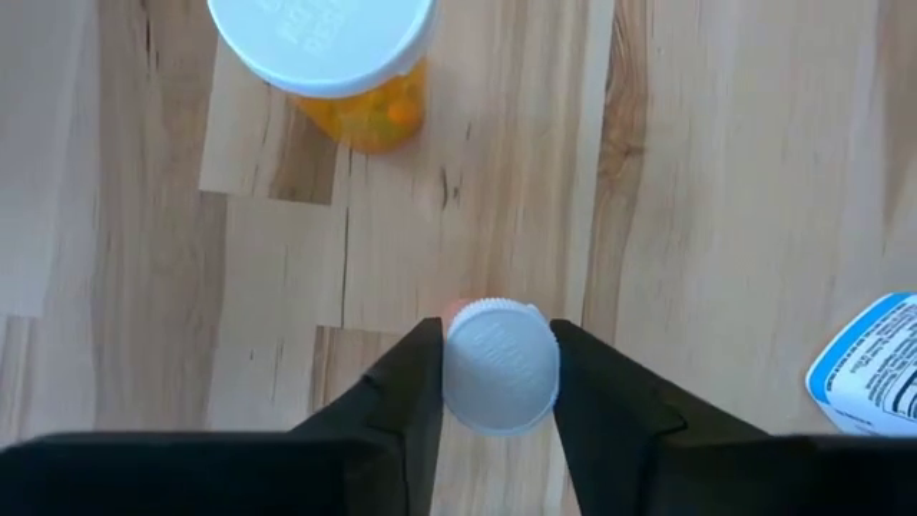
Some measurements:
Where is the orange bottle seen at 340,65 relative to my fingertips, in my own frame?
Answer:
Move the gripper 3.3 cm to the left, 6.1 cm up and 0.0 cm forward.
